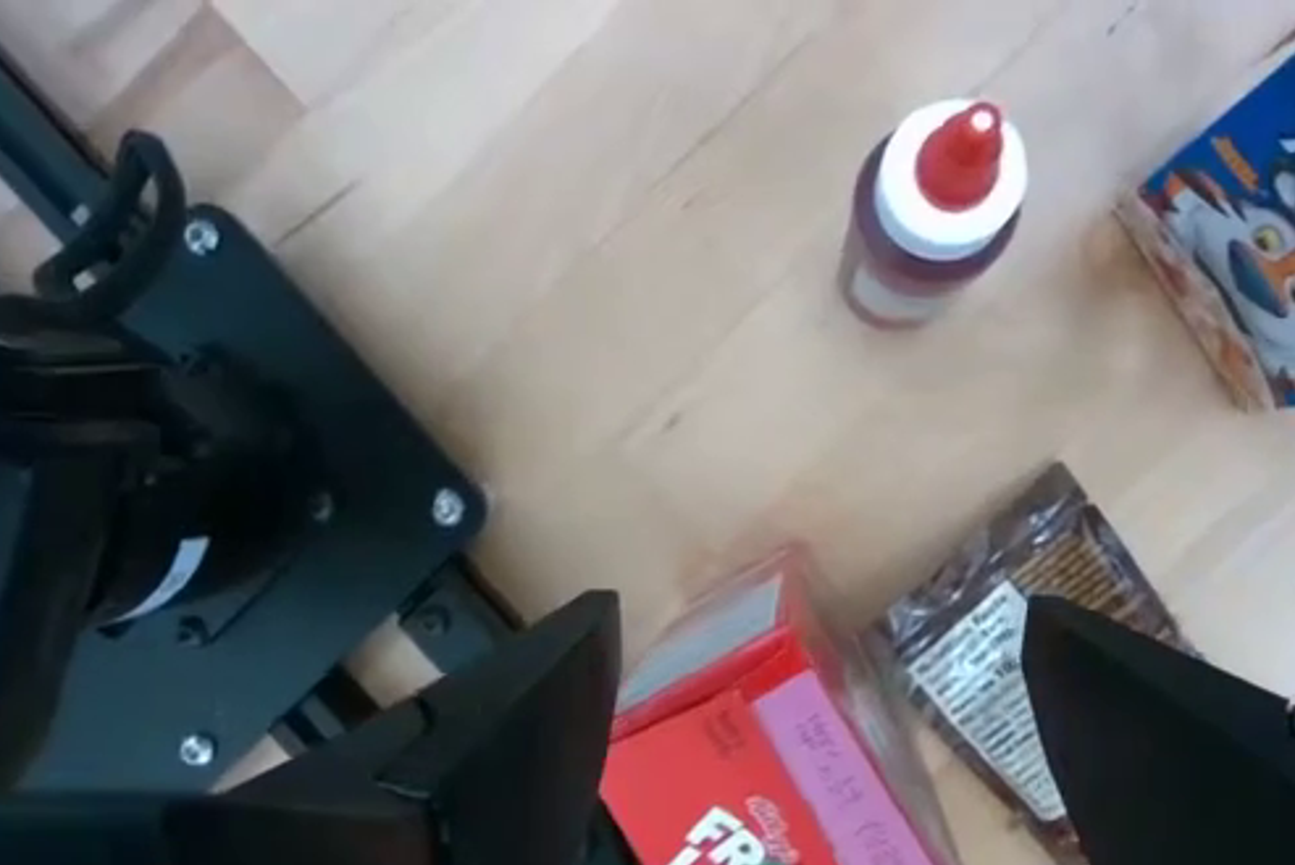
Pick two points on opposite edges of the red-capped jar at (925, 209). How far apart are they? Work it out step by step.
Actual span: about 3.3 cm
Opposite edges: (870, 154), (985, 269)
Span in pixels = sqrt((985 - 870)^2 + (269 - 154)^2) = 163 px
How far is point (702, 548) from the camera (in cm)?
26.1
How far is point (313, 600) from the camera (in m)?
0.244
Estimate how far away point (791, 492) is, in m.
0.258
